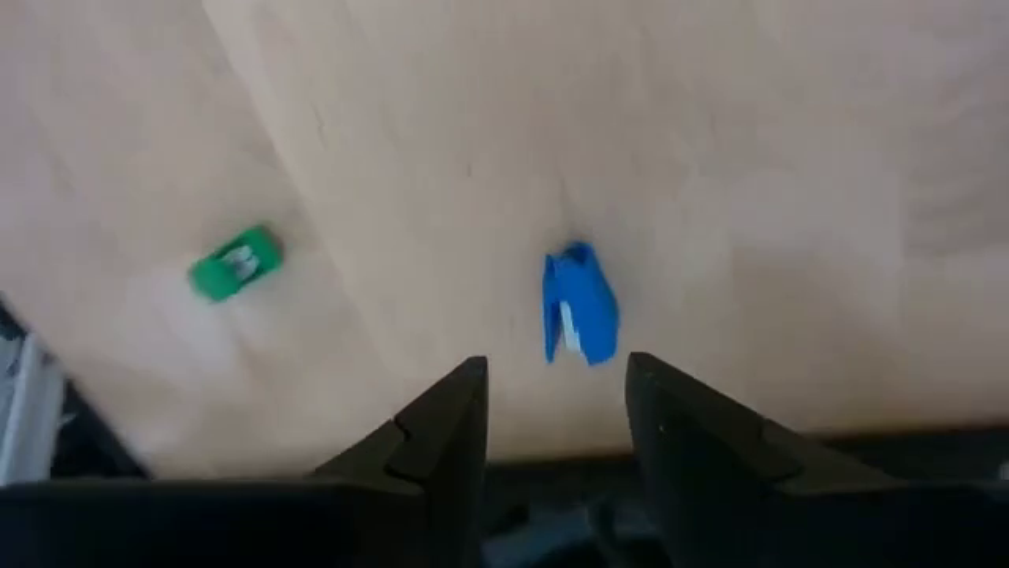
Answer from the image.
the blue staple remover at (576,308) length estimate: 4 cm
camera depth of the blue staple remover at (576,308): 17 cm
